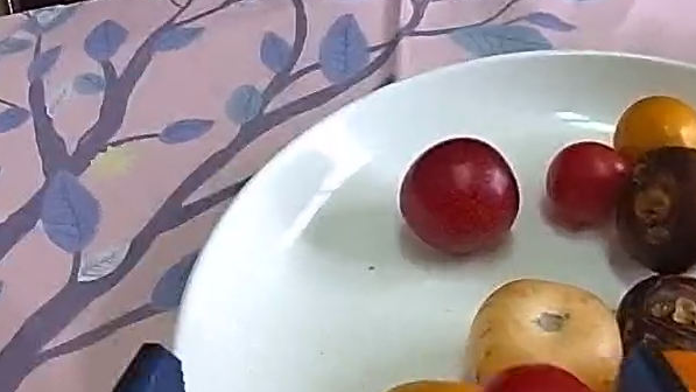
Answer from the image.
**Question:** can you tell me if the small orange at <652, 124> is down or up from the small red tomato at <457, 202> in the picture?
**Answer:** up

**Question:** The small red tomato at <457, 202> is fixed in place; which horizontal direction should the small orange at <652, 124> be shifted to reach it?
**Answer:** left

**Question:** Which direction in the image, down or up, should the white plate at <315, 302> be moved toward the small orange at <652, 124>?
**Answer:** up

